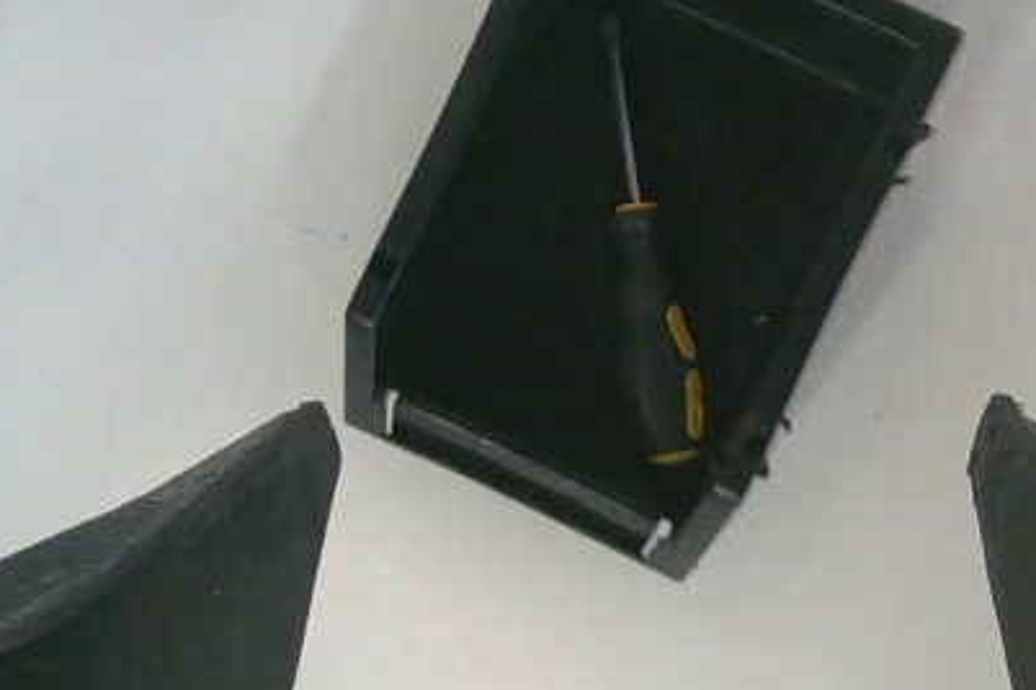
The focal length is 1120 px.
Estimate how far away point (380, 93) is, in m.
0.37
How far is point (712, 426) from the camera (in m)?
0.36
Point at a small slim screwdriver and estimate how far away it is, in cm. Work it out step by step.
Pixel: (661, 369)
Opposite edges: (606, 19), (675, 464)
Size in the image = sqrt((675 - 606)**2 + (464 - 19)**2) = 450 px
Physical size ~ 14.5 cm
Distance from the camera = focal length * physical size / size in the image = 1120 * 14.5 / 450 = 36.1 cm
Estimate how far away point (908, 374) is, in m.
0.37
